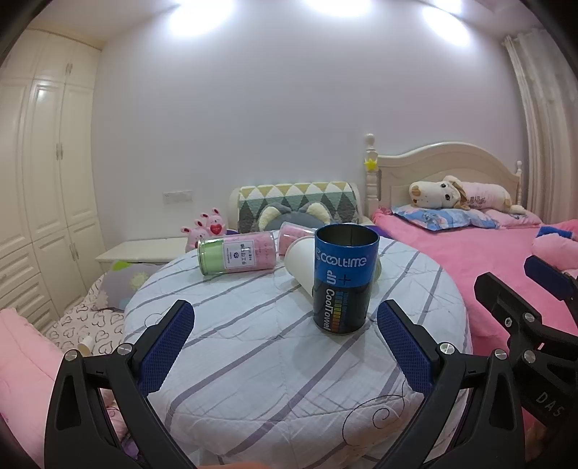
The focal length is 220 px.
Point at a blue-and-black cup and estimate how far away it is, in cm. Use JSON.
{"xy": [345, 280], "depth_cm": 19.7}
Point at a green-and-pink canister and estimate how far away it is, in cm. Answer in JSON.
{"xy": [237, 254], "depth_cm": 36.3}
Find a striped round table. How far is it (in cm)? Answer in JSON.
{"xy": [253, 361], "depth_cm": 19.0}
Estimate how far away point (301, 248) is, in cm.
31.7
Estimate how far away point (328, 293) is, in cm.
21.0
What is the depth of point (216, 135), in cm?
127.2
